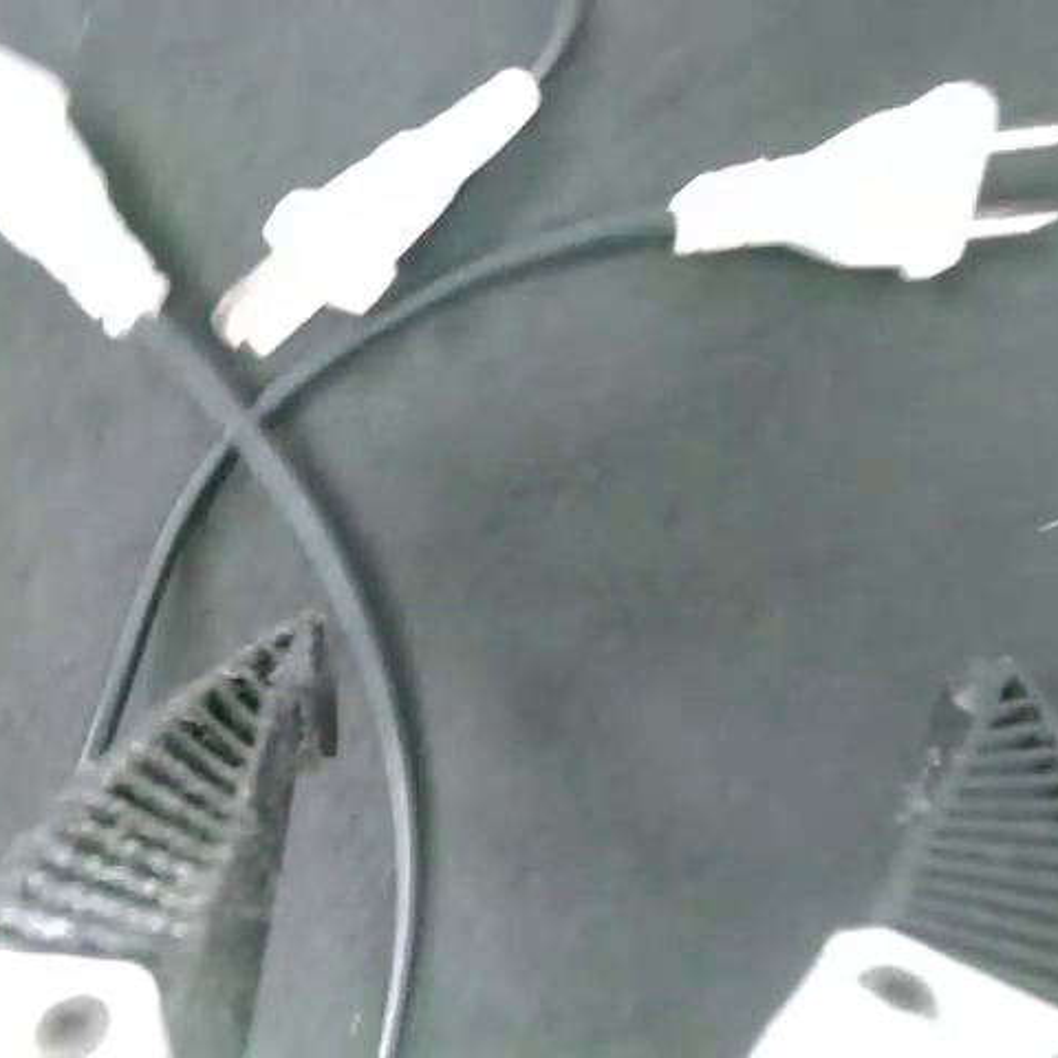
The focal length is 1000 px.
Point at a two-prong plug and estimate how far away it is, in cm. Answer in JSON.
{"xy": [865, 190], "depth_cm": 15.1}
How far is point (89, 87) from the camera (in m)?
0.16
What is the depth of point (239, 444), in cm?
15.9
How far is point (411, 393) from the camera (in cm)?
16.0
